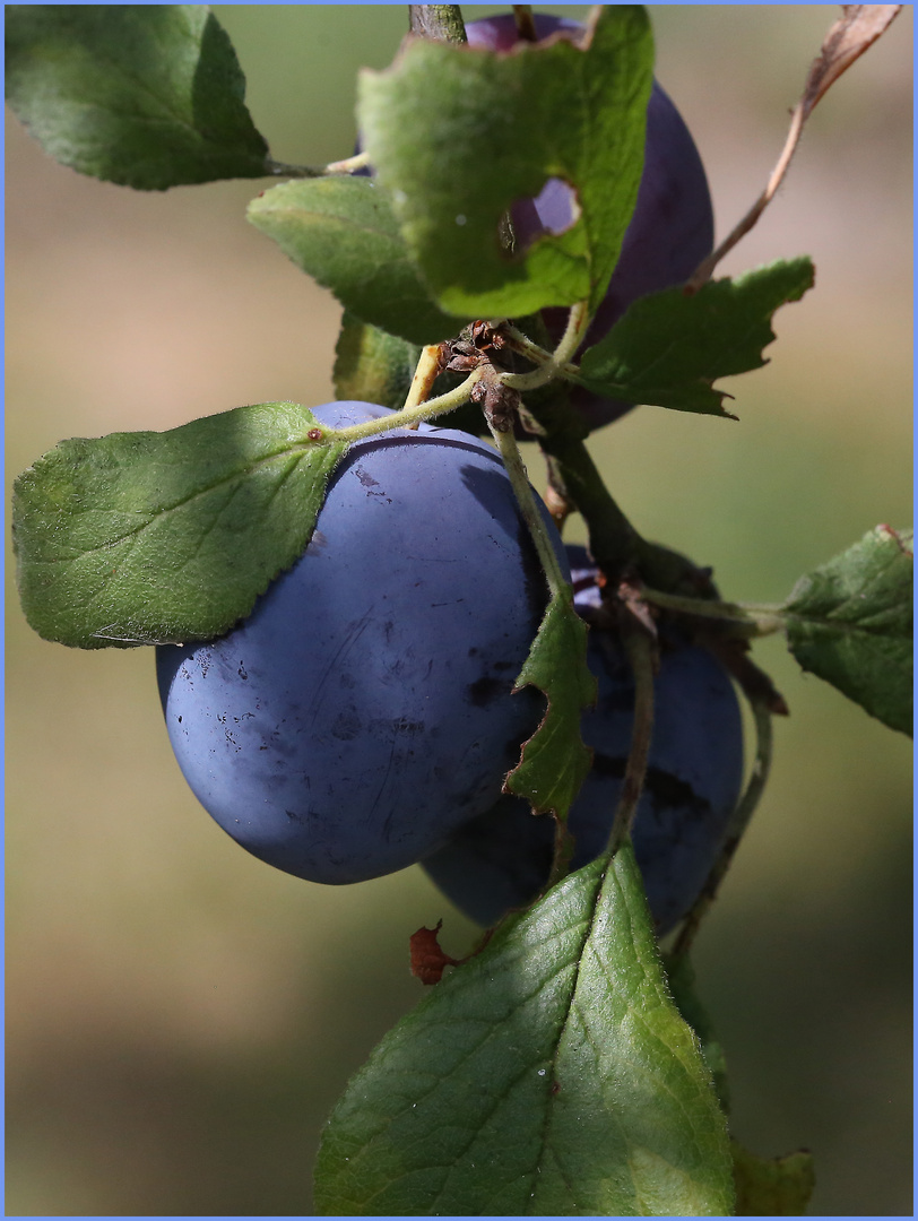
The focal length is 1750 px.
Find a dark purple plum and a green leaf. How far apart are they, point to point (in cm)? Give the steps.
Dark purple plum: pixel (372, 667), depth ≈ 14.6 cm
Green leaf: pixel (166, 525), depth ≈ 14.7 cm
Offset across the image ≈ 2.1 cm
Depth offset = 14.7 - 14.6 = 0.1 cm
Total distance = sqrt(offset across the image^2 + depth offset^2) = sqrt(2.1^2 + 0.1^2) = 2.1 cm
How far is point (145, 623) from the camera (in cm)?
14.7
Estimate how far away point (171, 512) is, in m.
0.147
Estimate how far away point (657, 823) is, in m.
0.181
